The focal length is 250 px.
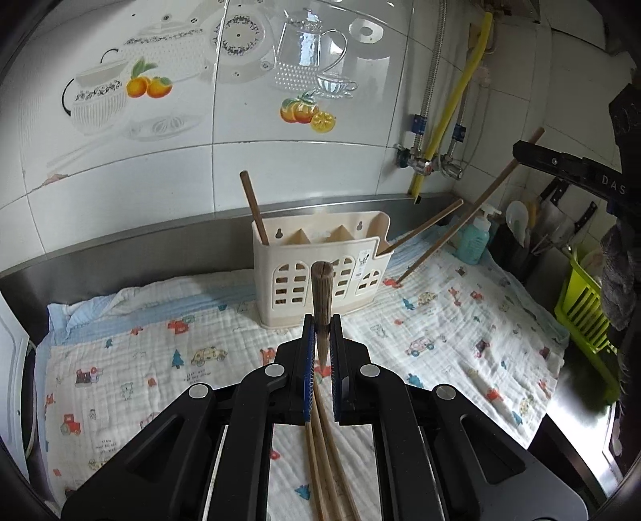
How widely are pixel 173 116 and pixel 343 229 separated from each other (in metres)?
0.292

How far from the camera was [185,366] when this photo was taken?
0.260m

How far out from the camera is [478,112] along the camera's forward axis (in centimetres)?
50.7

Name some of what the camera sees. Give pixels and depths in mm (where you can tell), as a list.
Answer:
- brown chopstick (321, 289): 106 mm
- blue soap bottle (474, 237): 530 mm
- cream utensil holder (289, 261): 274 mm
- green rack (585, 304)
- printed cloth (160, 360): 253 mm

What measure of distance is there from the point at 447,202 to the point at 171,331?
73.9 centimetres

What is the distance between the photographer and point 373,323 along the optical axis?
1.229 ft

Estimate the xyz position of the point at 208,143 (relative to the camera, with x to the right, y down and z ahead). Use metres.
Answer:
(-0.161, -0.162, 0.292)

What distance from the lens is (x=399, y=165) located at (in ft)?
1.624

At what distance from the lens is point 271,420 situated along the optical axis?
0.064m

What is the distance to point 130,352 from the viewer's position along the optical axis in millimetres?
247

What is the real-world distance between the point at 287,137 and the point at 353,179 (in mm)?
166

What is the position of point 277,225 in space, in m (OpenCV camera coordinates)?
(-0.059, -0.042, 0.308)

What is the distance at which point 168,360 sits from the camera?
0.846 feet

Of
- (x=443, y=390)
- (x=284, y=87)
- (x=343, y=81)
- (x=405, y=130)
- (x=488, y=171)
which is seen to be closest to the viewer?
(x=443, y=390)

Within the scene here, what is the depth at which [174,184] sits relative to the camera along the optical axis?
29.8 centimetres

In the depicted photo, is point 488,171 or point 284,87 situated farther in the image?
point 488,171

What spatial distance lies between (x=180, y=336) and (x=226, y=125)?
0.303 metres
